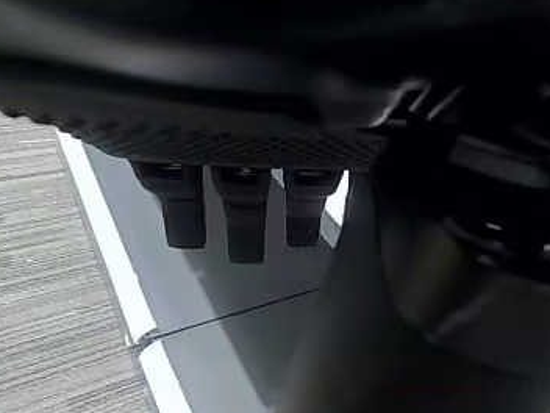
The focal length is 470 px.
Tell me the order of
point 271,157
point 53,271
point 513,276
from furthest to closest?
point 53,271, point 271,157, point 513,276

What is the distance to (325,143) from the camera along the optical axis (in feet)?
0.241

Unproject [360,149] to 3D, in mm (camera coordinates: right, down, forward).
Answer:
(13, -9, 73)

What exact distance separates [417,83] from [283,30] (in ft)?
0.057

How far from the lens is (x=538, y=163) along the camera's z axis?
61 millimetres

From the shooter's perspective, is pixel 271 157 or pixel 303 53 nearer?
pixel 303 53

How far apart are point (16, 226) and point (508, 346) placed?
91.3cm

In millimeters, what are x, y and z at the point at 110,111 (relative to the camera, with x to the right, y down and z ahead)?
(-23, -13, 69)

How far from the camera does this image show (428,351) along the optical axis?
60mm

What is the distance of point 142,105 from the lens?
6.7 cm

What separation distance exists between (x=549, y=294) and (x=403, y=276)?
0.67 inches

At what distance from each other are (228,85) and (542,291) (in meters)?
0.046

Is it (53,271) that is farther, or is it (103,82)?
(53,271)

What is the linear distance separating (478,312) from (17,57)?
63mm

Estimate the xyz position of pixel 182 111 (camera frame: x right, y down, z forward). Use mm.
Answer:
(-13, -13, 67)

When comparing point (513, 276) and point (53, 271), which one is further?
point (53, 271)

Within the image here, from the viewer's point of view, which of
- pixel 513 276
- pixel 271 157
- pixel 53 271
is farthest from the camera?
pixel 53 271

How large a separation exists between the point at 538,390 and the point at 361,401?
2.4 centimetres

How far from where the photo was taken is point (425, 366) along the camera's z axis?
0.061 metres

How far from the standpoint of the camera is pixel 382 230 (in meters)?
0.065

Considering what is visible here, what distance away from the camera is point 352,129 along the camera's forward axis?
2.64 inches

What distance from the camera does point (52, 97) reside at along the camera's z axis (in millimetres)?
66

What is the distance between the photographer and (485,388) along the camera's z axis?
5.9 centimetres
